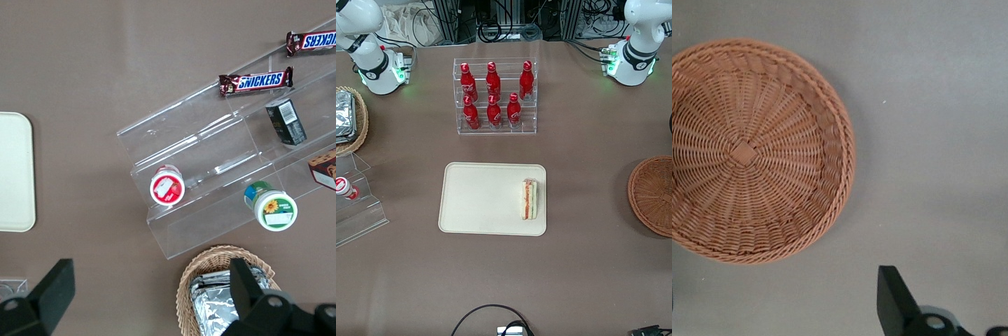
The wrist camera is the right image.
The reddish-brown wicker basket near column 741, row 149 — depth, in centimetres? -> approximately 46.2 cm
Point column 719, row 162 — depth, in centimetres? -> approximately 46.7 cm
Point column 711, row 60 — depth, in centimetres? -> approximately 40.9 cm
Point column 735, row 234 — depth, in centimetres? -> approximately 48.5 cm
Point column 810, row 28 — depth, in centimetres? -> approximately 44.5 cm
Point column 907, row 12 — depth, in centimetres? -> approximately 44.9 cm
